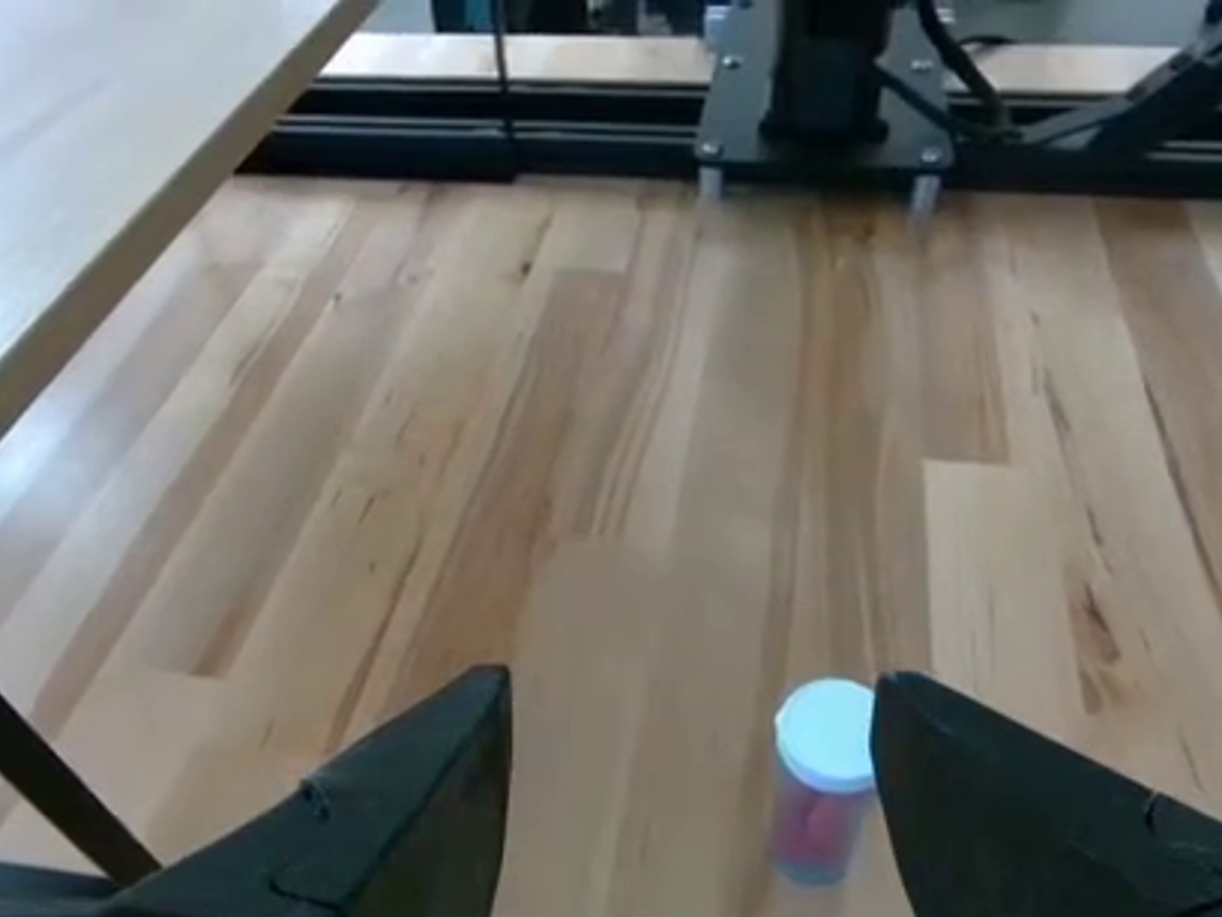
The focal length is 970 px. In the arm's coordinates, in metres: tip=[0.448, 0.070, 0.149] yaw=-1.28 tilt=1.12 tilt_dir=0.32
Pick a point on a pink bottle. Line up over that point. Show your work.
Pink bottle: pixel (822, 777)
Spot straight below the gripper: below the picture
Gap right in the picture ~ 0.027 m
Gap up in the picture ~ 0.051 m
Picture right, in the arm's axes = (cos(yaw), sin(yaw)) = (cos(-1.28), sin(-1.28)) = (0.287, -0.958)
Picture up, in the arm's axes = (-sin(yaw), cos(yaw)) = (0.958, 0.287)
Move = gap right * picture right + gap up * picture up = 0.027 * (0.287, -0.958) + 0.051 * (0.958, 0.287) = (0.057, -0.011) m
Goal = tip + move = (0.448, 0.070) + (0.057, -0.011) = (0.505, 0.059) m
Distance to move = sqrt(0.057**2 + (-0.011)**2) = 0.058 m
Lined up before moving (within 0.02 m)? 0.058 >= 0.02, so no
